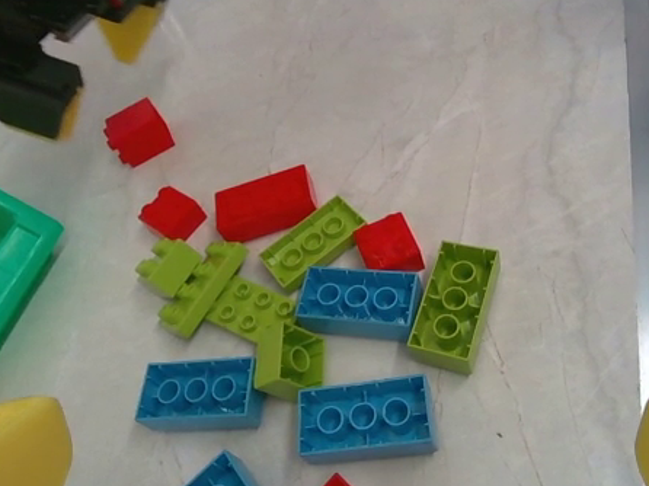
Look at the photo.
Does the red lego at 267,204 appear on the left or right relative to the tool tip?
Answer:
Left.
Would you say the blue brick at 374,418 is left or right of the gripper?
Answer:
I'd say right.
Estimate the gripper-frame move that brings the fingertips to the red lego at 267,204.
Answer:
The fingertips will meet the red lego at 267,204 after a gripper-frame move of 5.2 cm to the left, 8.3 cm down and 26.3 cm forward.
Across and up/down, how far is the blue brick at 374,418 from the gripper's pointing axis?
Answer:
To center the blue brick at 374,418 on the tool axis, the gripper moves 1.2 cm to the right and 13.0 cm down.
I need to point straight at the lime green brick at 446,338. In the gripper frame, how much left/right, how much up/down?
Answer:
Move the gripper 4.8 cm to the right and 10.6 cm down.
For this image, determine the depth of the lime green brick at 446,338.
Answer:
Roughly 28.1 cm from the viewpoint.
